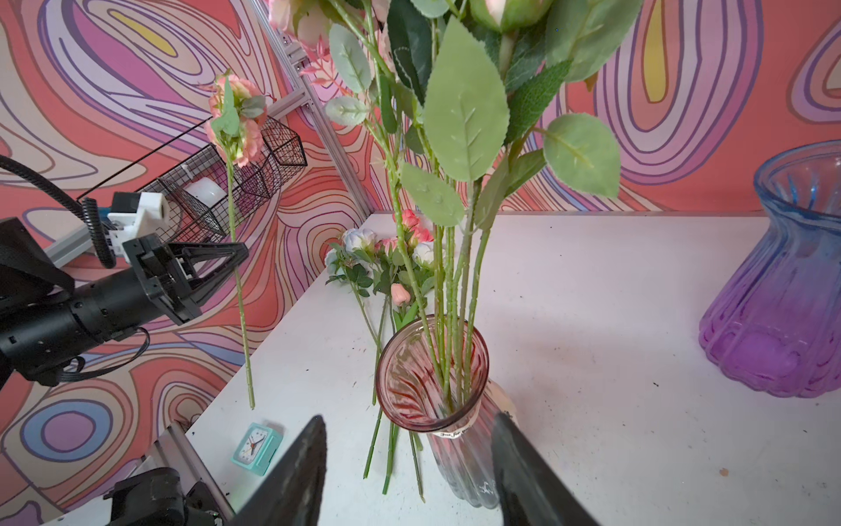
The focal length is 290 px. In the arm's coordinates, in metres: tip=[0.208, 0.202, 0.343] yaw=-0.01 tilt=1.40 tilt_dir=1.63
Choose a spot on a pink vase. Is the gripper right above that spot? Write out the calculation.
Pink vase: pixel (410, 378)
Going straight down, the gripper lands: below the picture
Offset right in the picture ≈ -0.048 m
Offset up in the picture ≈ 0.112 m
Picture right, in the arm's axes = (cos(yaw), sin(yaw)) = (cos(-0.01), sin(-0.01)) = (1.000, -0.010)
Picture up, in the arm's axes = (-sin(yaw), cos(yaw)) = (0.010, 1.000)
Move = offset right × picture right + offset up × picture up = -0.048 × (1.000, -0.010) + 0.112 × (0.010, 1.000) = (-0.047, 0.112) m
Target = tip + move = (0.208, 0.202) + (-0.047, 0.112) = (0.161, 0.314) m
Length of the move = √((-0.047)² + 0.112²) = 0.121 m
Lined up (within 0.02 m)? 0.121 ≥ 0.02, so no
